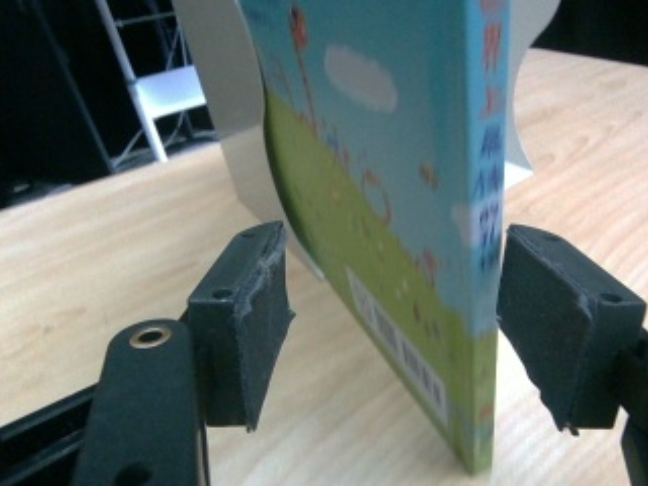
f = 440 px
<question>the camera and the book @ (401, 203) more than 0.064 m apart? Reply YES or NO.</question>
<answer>YES.</answer>
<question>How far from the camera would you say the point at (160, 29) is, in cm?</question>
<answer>176.3 cm.</answer>
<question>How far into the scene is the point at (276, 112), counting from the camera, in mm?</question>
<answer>Its depth is about 206 mm.</answer>
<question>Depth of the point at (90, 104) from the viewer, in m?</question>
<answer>1.774 m.</answer>
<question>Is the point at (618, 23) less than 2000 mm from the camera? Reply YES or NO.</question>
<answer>YES.</answer>
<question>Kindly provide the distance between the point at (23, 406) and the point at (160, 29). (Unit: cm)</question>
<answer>About 185.3 cm.</answer>
